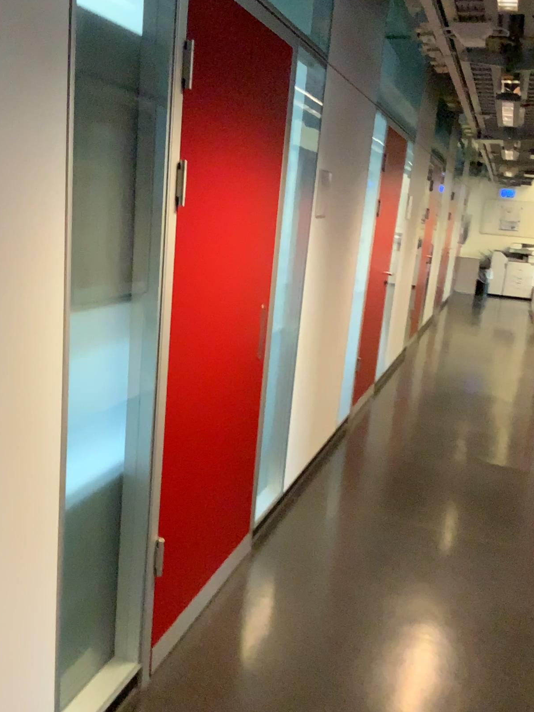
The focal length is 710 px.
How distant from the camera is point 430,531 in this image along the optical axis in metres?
3.54

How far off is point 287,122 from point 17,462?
1949 millimetres

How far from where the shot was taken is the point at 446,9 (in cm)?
273

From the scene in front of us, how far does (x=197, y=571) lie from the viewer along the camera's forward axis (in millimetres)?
2576

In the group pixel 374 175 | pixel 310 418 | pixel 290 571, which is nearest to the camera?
pixel 290 571

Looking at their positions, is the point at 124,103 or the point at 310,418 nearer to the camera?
the point at 124,103

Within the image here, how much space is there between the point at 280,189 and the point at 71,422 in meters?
1.58

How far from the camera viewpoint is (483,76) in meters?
4.16

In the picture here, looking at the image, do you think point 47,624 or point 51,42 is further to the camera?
point 47,624

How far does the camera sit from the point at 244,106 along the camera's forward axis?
7.75ft

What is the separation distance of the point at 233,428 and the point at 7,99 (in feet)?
5.63

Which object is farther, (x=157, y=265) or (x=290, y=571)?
(x=290, y=571)

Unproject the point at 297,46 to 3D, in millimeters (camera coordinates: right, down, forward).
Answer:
(117, -1196, 2752)

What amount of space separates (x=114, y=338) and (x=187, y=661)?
117 centimetres

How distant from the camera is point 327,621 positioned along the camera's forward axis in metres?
2.68

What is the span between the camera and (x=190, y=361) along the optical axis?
2.25 meters

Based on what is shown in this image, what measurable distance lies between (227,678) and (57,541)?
3.28ft

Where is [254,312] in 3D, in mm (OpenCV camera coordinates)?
(-51, -172, 2794)

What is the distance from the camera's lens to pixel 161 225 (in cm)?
191

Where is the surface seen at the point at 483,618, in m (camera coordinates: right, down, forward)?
(0.86, 1.04, 2.81)

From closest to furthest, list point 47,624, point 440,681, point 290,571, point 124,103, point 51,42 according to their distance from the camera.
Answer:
1. point 51,42
2. point 47,624
3. point 124,103
4. point 440,681
5. point 290,571

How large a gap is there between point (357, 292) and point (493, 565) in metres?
2.08

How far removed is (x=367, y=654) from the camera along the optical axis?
2.50m
